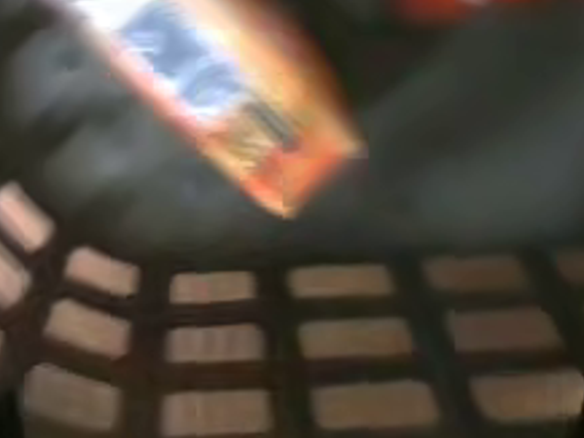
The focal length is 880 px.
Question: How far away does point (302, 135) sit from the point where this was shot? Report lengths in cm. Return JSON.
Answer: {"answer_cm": 18.6}

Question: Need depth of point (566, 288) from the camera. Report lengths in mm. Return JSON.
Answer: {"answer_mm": 231}

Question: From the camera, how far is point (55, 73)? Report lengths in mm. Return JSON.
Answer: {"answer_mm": 220}

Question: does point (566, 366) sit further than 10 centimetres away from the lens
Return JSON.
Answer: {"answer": true}

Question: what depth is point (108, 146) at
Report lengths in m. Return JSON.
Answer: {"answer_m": 0.230}

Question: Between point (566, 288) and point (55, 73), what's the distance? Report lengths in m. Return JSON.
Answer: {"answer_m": 0.143}

